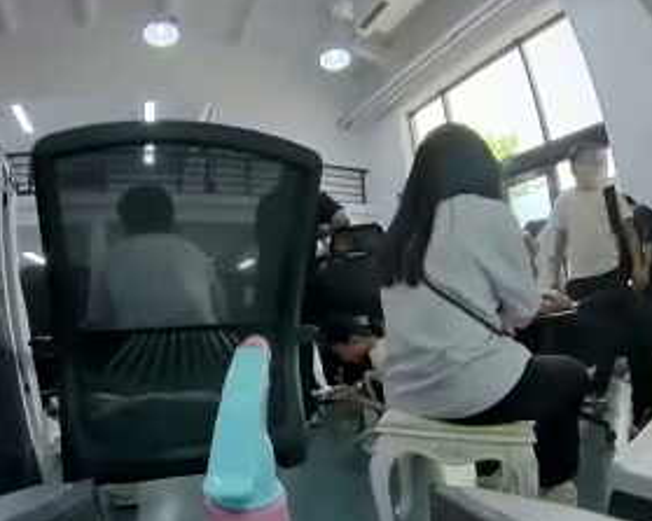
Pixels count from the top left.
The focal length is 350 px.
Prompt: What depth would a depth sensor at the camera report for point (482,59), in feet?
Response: 16.6

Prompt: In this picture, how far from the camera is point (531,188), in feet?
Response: 15.4

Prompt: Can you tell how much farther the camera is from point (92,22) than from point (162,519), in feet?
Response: 12.5

